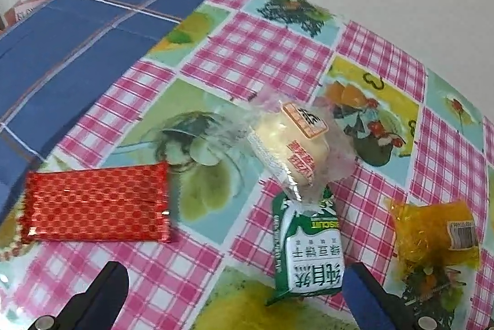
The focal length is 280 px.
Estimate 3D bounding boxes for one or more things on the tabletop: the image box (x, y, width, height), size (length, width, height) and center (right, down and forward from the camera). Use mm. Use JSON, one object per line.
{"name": "yellow snack packet", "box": [391, 201, 89, 73], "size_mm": [95, 52, 43], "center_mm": [158, 57, 187]}

